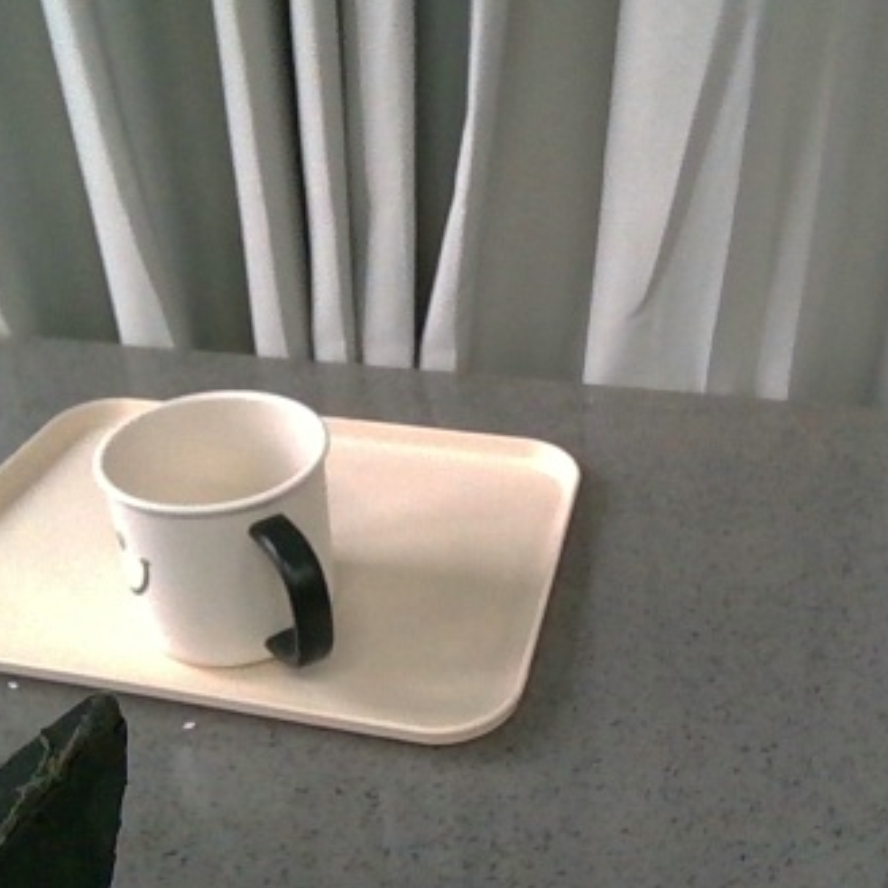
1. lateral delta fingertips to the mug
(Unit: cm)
13.3 left
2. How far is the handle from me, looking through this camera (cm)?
41.9
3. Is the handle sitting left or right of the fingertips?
left
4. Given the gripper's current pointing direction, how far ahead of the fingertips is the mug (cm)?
34.5
